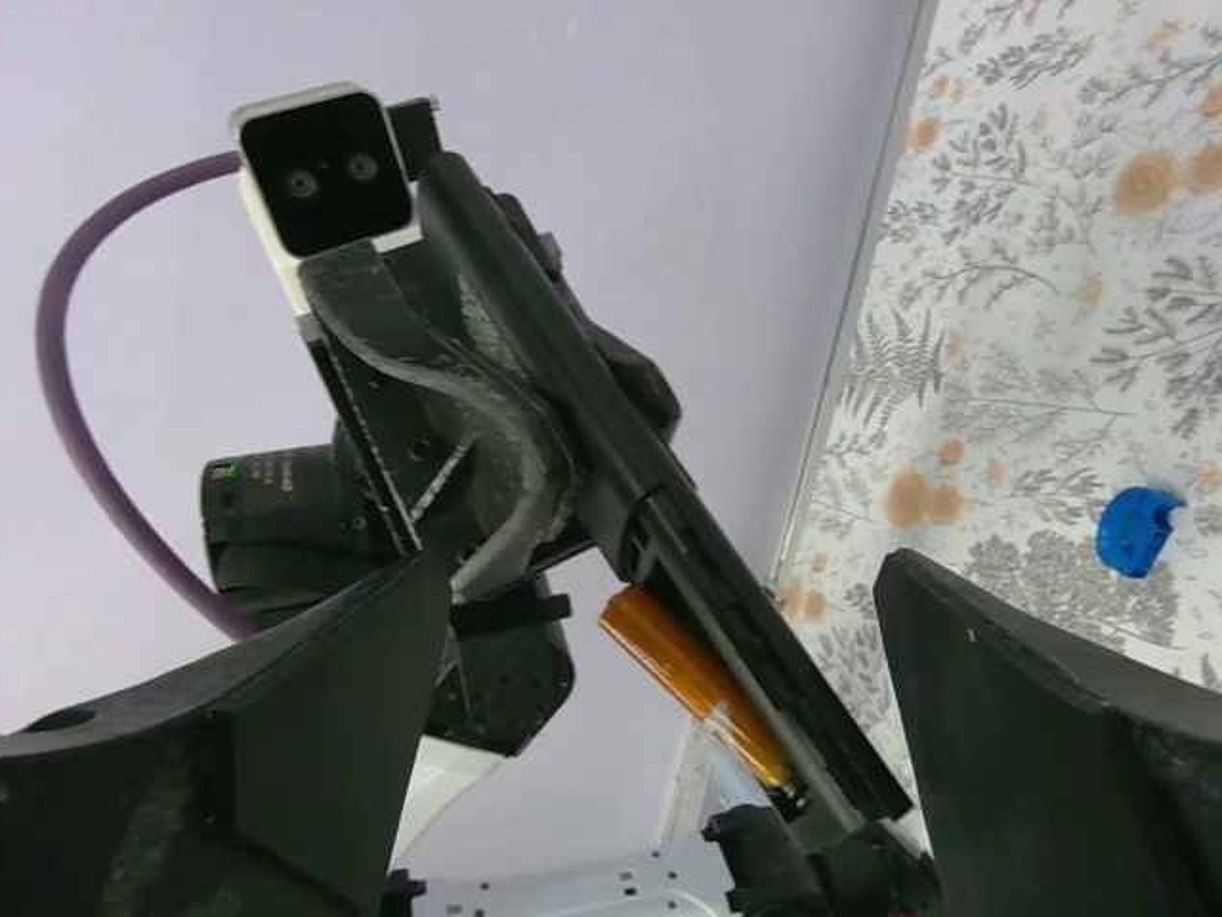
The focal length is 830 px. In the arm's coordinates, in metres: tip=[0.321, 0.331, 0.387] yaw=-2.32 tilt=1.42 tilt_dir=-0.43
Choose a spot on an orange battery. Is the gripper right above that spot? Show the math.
Orange battery: pixel (638, 621)
Going straight down, the gripper lands at: (661, 569)
Error right in the picture ≈ 0.000 m
Error up in the picture ≈ -0.011 m
Picture right, in the arm's axes = (cos(yaw), sin(yaw)) = (cos(-2.32), sin(-2.32)) = (-0.681, -0.732)
Picture up, in the arm's axes = (-sin(yaw), cos(yaw)) = (0.732, -0.681)
Move = error right × picture right + error up × picture up = 0.000 × (-0.681, -0.732) + (-0.011) × (0.732, -0.681) = (-0.008, 0.007) m
New position = tip + move = (0.321, 0.331) + (-0.008, 0.007) = (0.313, 0.338) m
Distance to move = √((-0.008)² + 0.007²) = 0.011 m
Lined up (within 0.02 m)? 0.011 < 0.02, so yes
